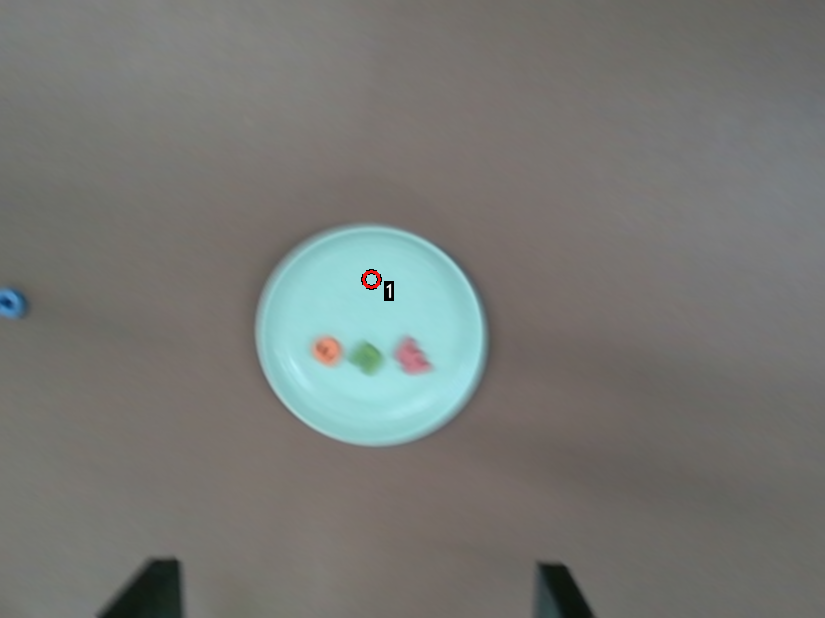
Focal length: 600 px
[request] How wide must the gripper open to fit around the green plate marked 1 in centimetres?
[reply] 20.0 cm
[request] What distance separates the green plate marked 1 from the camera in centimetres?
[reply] 53.1 cm
